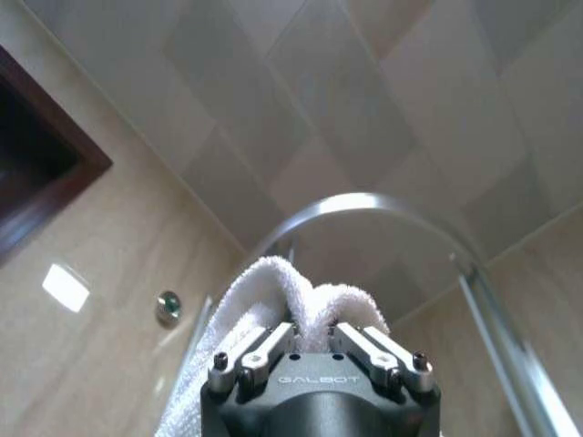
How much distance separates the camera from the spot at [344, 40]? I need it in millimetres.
about 1029 millimeters

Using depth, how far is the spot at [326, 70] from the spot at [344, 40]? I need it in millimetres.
about 96 millimeters

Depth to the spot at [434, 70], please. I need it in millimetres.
about 1045 millimeters

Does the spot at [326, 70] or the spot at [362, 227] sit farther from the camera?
the spot at [362, 227]

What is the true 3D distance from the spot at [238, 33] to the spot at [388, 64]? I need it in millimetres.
about 539 millimeters

